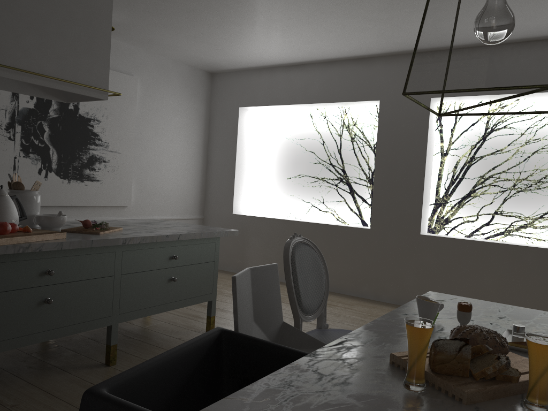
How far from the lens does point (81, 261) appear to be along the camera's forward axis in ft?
7.88

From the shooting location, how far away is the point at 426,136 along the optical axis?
4373 mm

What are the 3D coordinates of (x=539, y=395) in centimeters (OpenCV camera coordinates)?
(58, 42, 104)

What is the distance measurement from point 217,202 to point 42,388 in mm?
3631

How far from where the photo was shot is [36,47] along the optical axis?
2404 mm

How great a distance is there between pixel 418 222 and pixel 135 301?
9.06ft

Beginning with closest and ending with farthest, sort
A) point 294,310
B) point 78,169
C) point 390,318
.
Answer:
1. point 390,318
2. point 294,310
3. point 78,169

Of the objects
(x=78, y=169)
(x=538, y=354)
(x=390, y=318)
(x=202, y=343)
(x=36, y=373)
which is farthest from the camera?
(x=78, y=169)

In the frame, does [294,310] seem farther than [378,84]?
No

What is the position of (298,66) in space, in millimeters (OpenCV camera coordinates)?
(264, -1510, 5139)

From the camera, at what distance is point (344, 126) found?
5.28 m

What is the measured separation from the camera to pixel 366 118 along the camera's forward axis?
514cm

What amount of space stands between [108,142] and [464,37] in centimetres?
414

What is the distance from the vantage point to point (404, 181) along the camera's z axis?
449 cm

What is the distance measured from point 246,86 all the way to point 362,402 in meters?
4.87

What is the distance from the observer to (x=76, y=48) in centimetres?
259

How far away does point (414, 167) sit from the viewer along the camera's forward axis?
175 inches

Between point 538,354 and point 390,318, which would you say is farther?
point 390,318

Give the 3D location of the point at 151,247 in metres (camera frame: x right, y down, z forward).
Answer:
(-0.72, 0.25, 2.78)

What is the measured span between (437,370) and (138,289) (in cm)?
196

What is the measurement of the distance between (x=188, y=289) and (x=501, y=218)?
9.84 feet

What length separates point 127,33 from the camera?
14.5 feet

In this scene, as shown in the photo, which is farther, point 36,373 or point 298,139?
point 298,139
